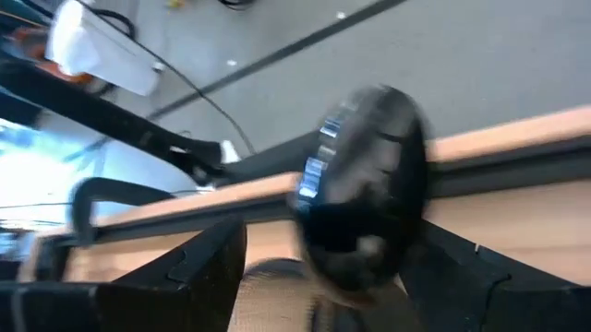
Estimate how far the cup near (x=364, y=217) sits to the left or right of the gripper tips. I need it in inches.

0.4 to the right

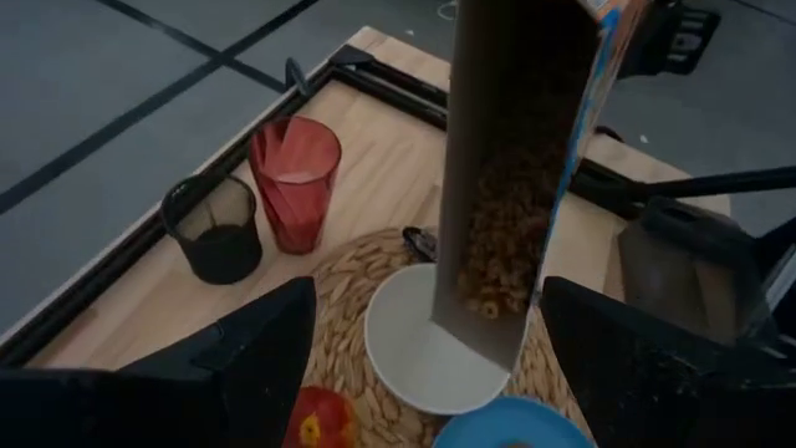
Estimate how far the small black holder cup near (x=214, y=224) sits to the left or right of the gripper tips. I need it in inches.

9.3 to the left

